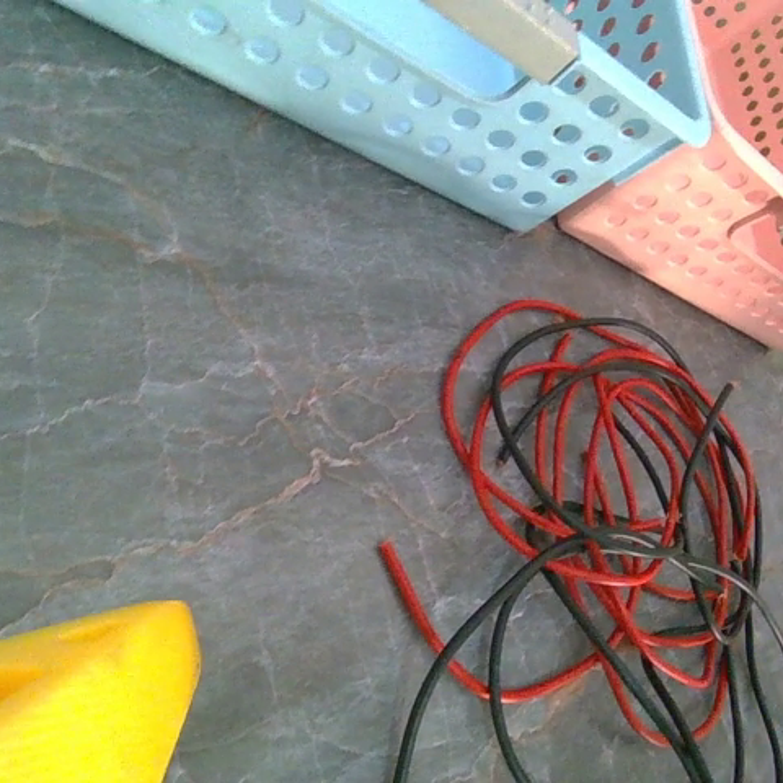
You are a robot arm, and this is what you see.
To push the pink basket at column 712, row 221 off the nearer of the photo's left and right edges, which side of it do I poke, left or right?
Left

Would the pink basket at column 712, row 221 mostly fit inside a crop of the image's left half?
No

